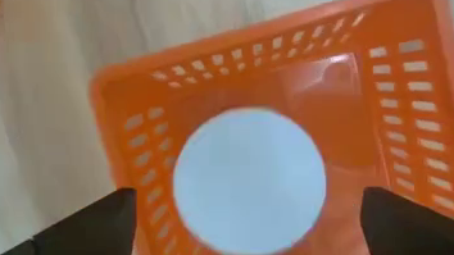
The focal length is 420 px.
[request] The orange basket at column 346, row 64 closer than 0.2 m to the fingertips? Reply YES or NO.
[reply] YES
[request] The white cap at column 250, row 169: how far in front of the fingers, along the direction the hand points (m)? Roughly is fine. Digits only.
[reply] 0.01
